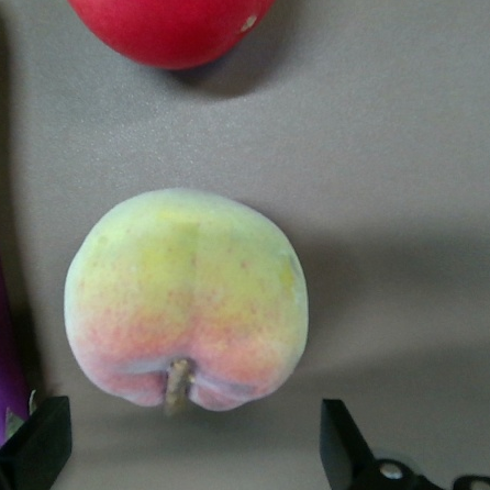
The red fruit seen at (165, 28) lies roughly 133 mm from the fingertips.
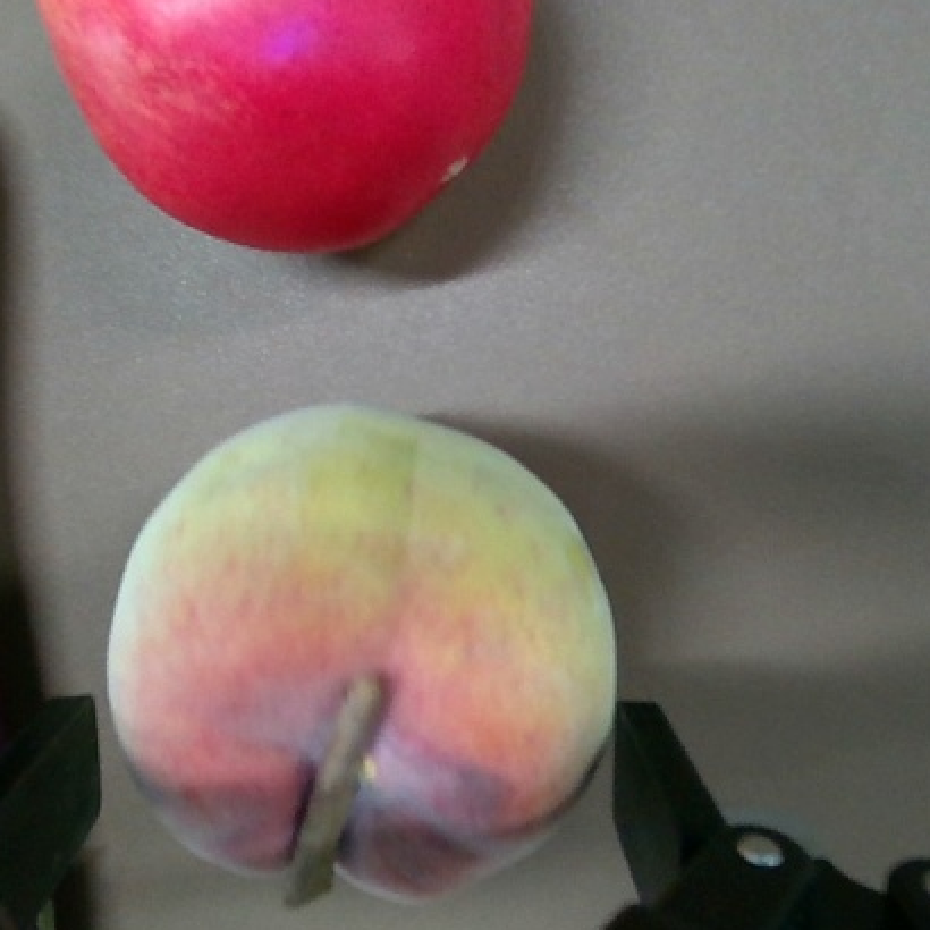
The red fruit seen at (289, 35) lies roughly 119 mm from the fingertips.
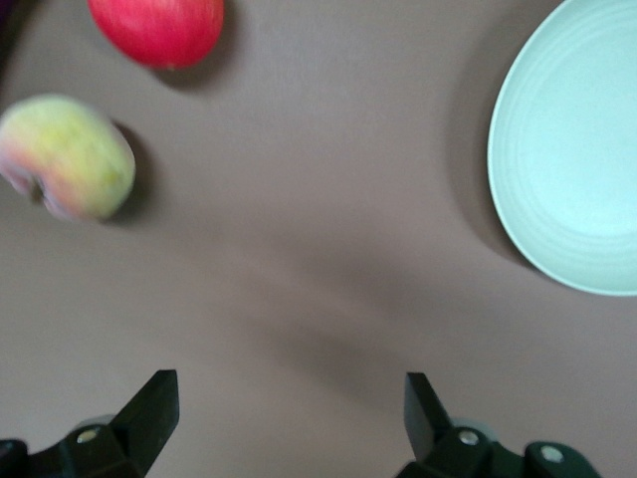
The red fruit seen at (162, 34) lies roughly 209 mm from the fingertips.
